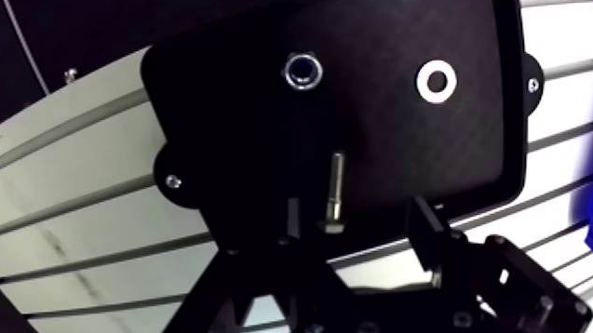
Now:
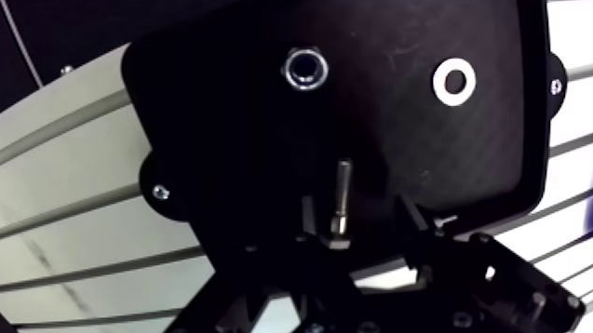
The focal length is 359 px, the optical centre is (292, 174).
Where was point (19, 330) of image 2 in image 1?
[29, 320]
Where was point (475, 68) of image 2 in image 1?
[455, 68]
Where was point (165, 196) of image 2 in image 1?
[177, 185]
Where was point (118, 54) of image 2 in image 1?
[139, 56]
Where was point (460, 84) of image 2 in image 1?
[442, 83]
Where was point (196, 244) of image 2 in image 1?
[206, 230]
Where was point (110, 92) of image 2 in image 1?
[129, 90]
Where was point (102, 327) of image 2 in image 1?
[112, 315]
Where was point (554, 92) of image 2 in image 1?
[531, 90]
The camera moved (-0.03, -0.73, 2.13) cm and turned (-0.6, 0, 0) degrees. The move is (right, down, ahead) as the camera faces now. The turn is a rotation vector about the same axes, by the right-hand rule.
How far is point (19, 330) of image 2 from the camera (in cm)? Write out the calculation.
In image 1: (29, 320)
Lens distortion: too large to triangulate
Depth by eye ≈ 25.5 cm
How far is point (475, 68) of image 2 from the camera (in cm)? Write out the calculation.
In image 1: (455, 68)
Lens distortion: too large to triangulate
Depth by eye ≈ 15.5 cm
